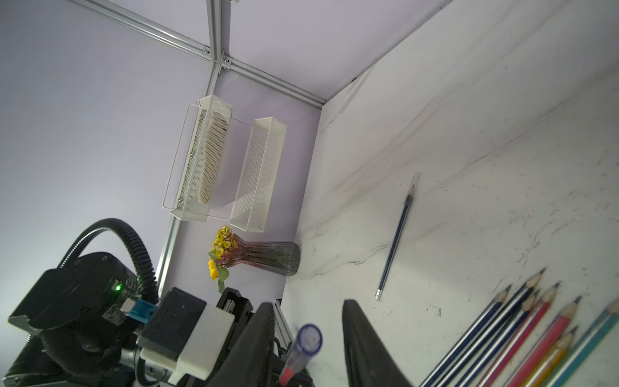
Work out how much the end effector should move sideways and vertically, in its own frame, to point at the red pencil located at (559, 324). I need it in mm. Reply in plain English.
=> The sideways and vertical offset from the gripper's axis to the red pencil located at (559, 324) is 202 millimetres to the right and 80 millimetres down.
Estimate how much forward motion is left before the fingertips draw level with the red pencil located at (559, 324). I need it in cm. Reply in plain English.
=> In the pointing direction, the distance still to close between the jaws and the red pencil located at (559, 324) is 4.9 centimetres.
